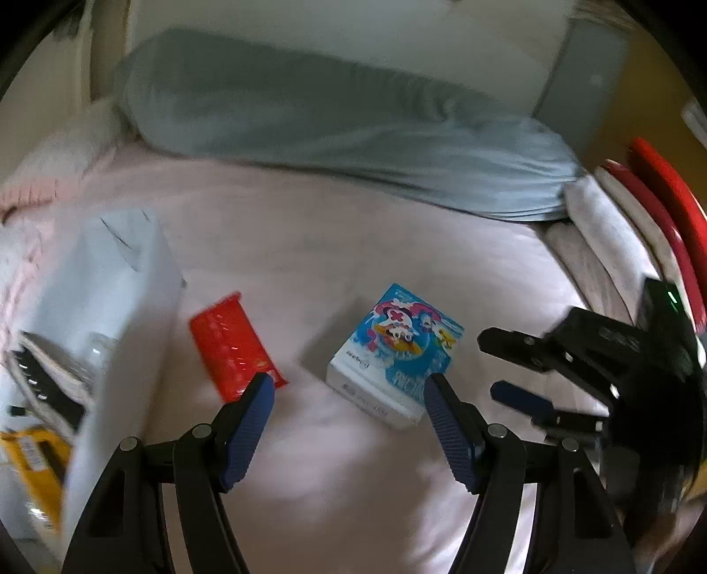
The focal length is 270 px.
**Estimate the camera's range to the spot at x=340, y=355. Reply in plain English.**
The camera is separated from the spot at x=340, y=355 by 20.2 cm.

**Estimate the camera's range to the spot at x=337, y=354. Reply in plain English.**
The camera is separated from the spot at x=337, y=354 by 20.2 cm.

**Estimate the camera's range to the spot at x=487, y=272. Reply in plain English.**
The camera is separated from the spot at x=487, y=272 by 40.0 cm.

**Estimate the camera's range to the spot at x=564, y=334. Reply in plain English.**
The camera is separated from the spot at x=564, y=334 by 9.8 cm.

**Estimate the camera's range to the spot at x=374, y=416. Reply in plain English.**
The camera is separated from the spot at x=374, y=416 by 22.9 cm.

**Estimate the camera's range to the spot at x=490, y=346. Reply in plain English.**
The camera is separated from the spot at x=490, y=346 by 15.2 cm.

